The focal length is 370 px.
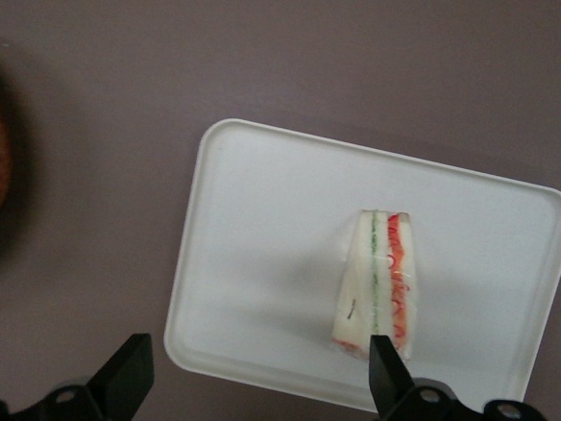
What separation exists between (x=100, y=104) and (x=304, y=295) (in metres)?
0.288

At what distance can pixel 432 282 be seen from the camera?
376 mm

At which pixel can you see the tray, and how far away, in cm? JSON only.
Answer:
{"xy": [259, 235], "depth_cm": 38.5}

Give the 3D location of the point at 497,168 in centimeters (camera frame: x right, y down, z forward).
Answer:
(21.7, -4.2, 36.5)

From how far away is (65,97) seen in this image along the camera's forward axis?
39.0cm

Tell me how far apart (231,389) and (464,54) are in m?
0.420

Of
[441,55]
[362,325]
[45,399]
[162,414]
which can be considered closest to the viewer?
[45,399]

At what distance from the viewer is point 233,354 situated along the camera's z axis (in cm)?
39.6

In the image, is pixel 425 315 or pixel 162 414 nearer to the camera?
pixel 425 315

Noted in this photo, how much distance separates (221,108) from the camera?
0.381 metres

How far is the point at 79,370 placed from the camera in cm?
41.1

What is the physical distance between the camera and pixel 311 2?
36.8 centimetres

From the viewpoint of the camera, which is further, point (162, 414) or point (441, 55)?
point (162, 414)

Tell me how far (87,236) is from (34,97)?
152 millimetres

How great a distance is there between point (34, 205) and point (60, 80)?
0.435 ft

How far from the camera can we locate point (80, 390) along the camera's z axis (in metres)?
0.108

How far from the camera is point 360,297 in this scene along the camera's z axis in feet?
1.077

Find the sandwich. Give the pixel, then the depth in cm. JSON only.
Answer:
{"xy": [377, 295], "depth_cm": 31.5}

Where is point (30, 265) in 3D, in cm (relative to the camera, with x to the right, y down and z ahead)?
(-26.9, 6.0, 40.5)
